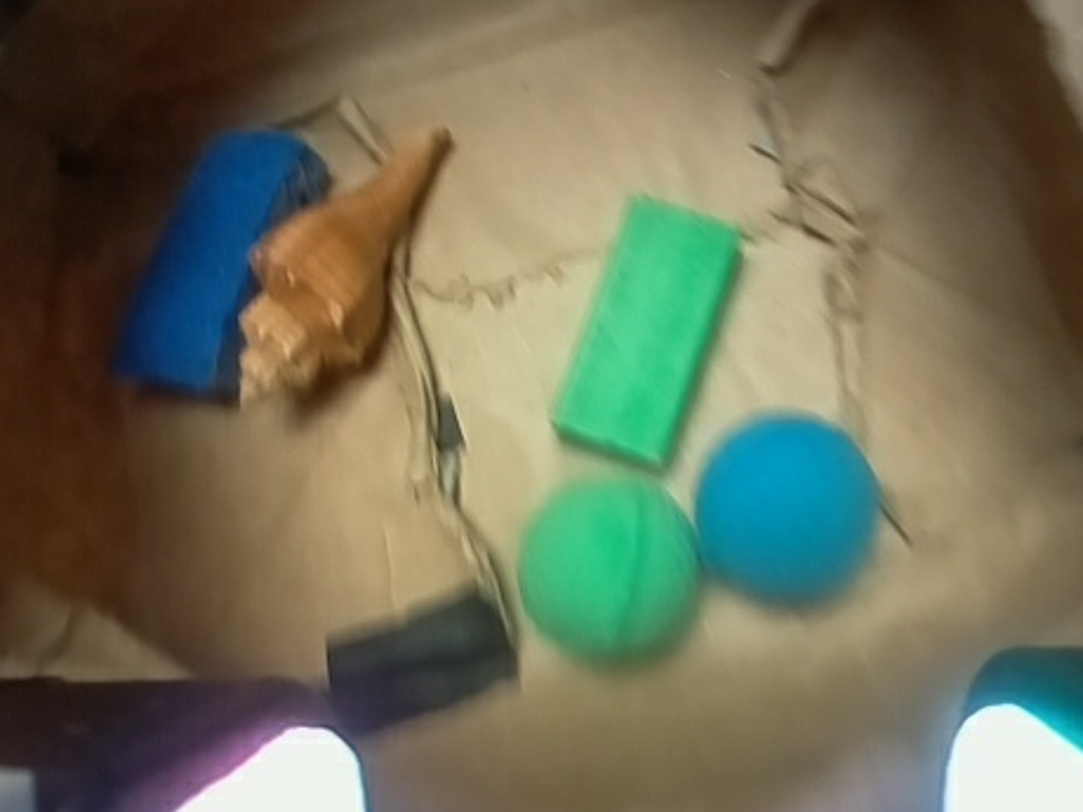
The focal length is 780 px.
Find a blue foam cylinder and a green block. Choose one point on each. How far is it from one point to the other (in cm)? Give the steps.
Blue foam cylinder: pixel (250, 182), depth ≈ 20.3 cm
Green block: pixel (669, 276), depth ≈ 19.6 cm
Difference across the image ≈ 11.5 cm
Depth difference = 20.3 - 19.6 = 0.7 cm
Straight-line distance = √(difference across the image² + depth difference²) = √(11.5² + 0.7²) = 11.5 cm
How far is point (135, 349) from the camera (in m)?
0.200
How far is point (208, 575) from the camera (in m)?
0.202
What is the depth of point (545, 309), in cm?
20.7
